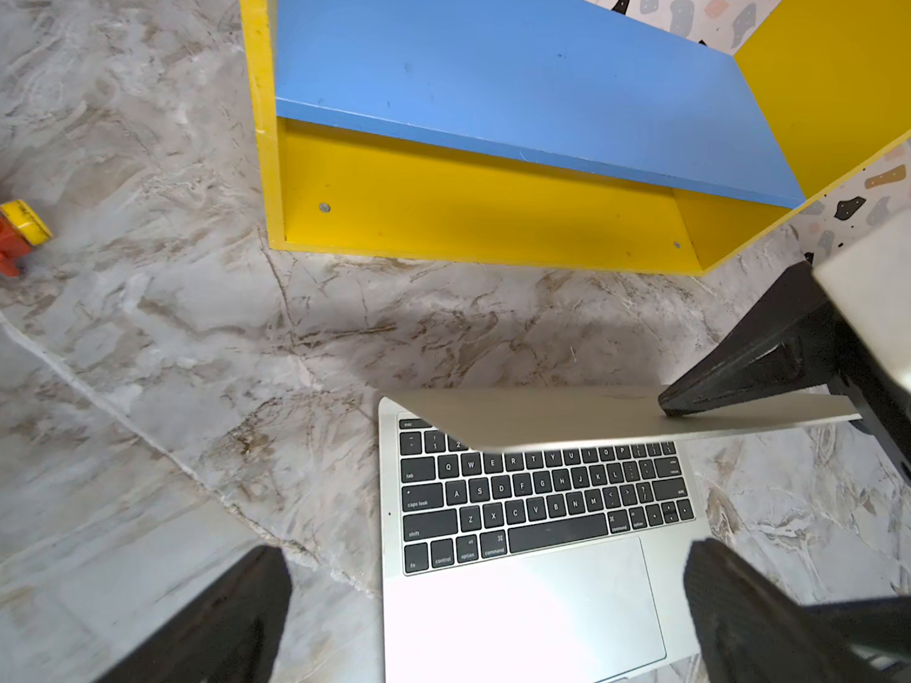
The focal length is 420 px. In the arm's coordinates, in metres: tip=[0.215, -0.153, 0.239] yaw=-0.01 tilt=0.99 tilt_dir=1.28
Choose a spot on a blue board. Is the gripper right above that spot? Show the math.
Blue board: pixel (428, 47)
Spot straight below the gripper: (359, 552)
Gap right in the picture ≈ -0.012 m, ignoring height (the point only appears right of the landing spot because of the viewpoint)
Gap up in the picture ≈ 0.294 m
Picture right, in the arm's axes = (cos(yaw), sin(yaw)) = (cos(-0.01), sin(-0.01)) = (1.000, -0.010)
Picture up, in the arm's axes = (-sin(yaw), cos(yaw)) = (0.010, 1.000)
Move = gap right * picture right + gap up * picture up = -0.012 * (1.000, -0.010) + 0.294 * (0.010, 1.000) = (-0.009, 0.294) m
Target = tip + move = (0.215, -0.153) + (-0.009, 0.294) = (0.206, 0.141) m
Distance to move = sqrt((-0.009)^2 + 0.294^2) = 0.294 m
Lined up (within 0.02 m)? 0.294 >= 0.02, so no
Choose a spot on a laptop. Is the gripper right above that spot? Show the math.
Laptop: pixel (534, 542)
Spot straight below the gripper: (359, 552)
Gap right in the picture ≈ 0.132 m
Gap up in the picture ≈ 0.005 m
Picture right, in the arm's axes = (cos(yaw), sin(yaw)) = (cos(-0.01), sin(-0.01)) = (1.000, -0.010)
Picture up, in the arm's axes = (-sin(yaw), cos(yaw)) = (0.010, 1.000)
Move = gap right * picture right + gap up * picture up = 0.132 * (1.000, -0.010) + 0.005 * (0.010, 1.000) = (0.132, 0.004) m
Target = tip + move = (0.215, -0.153) + (0.132, 0.004) = (0.347, -0.149) m
Distance to move = sqrt(0.132^2 + 0.004^2) = 0.132 m
Lined up (within 0.02 m)? 0.132 >= 0.02, so no
